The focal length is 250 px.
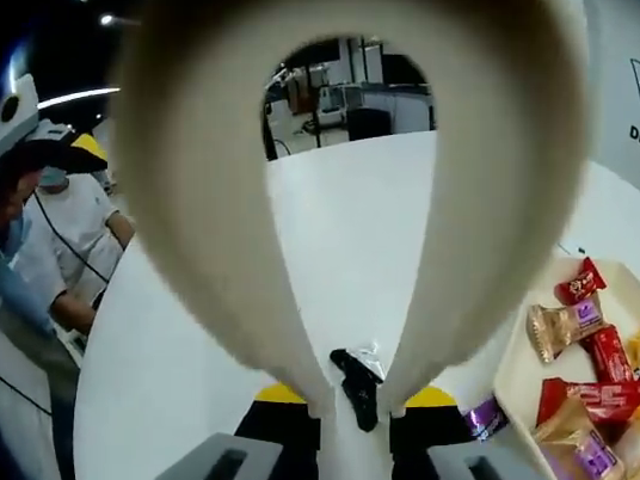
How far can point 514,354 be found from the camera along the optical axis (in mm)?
107

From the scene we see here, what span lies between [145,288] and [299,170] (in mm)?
313

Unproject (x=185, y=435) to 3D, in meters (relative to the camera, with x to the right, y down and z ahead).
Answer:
(-0.097, 0.125, 0.113)

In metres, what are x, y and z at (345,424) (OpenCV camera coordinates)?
(0.011, 0.101, 0.111)

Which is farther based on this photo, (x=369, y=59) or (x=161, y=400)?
(x=369, y=59)

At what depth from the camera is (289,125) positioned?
384.7 cm

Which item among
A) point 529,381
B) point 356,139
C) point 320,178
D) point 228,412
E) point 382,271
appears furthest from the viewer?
point 356,139

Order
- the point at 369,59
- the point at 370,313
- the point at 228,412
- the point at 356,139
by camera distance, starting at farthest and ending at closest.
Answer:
the point at 369,59 → the point at 356,139 → the point at 370,313 → the point at 228,412

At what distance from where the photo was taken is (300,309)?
0.607 feet

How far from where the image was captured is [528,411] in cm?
7.8

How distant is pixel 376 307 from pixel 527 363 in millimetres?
114

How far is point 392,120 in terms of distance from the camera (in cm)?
214.3

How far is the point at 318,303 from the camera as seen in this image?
18.8 centimetres

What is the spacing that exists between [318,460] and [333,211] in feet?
0.817

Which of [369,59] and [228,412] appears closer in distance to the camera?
[228,412]

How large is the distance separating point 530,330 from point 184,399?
243 millimetres

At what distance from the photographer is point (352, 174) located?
37.6cm

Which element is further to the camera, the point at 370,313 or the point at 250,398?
the point at 370,313

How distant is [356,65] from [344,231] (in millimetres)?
5300

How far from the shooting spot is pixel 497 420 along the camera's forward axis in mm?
81

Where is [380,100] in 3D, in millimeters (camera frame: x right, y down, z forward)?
(561, -1429, 2228)

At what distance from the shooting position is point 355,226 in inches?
10.33

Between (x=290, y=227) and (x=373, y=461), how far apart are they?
0.238 meters
